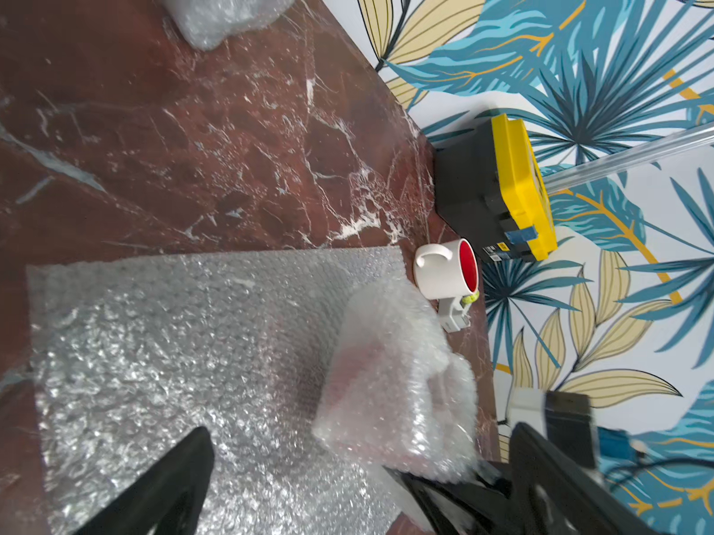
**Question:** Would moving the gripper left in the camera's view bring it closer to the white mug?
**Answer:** no

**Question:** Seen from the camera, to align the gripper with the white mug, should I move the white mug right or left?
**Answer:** left

